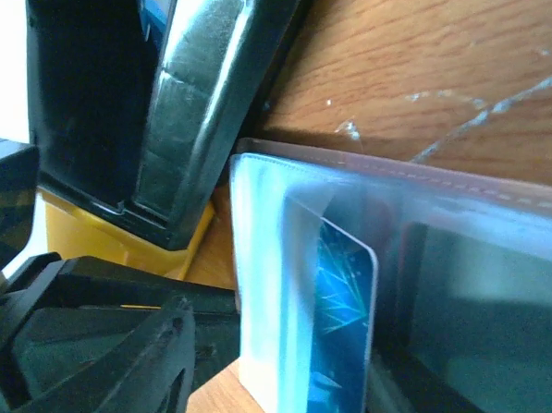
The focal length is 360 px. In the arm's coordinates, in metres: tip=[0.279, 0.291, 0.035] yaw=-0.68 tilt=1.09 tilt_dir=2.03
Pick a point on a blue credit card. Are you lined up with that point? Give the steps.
Blue credit card: pixel (341, 400)
Going straight down, the gripper lands at: (307, 304)
Gap right in the image ~ 0.021 m
Gap up in the image ~ -0.014 m
Image right, in the arm's axes = (cos(yaw), sin(yaw)) = (cos(-0.68), sin(-0.68)) = (0.778, -0.629)
Image up, in the arm's axes = (-sin(yaw), cos(yaw)) = (0.629, 0.778)
Move = gap right * image right + gap up * image up = 0.021 * (0.778, -0.629) + (-0.014) * (0.629, 0.778) = (0.008, -0.024) m
Target = tip + move = (0.279, 0.291) + (0.008, -0.024) = (0.287, 0.267) m
Length of the move = sqrt(0.008**2 + (-0.024)**2) = 0.025 m
Lined up (within 0.02 m)? 0.025 >= 0.02, so no
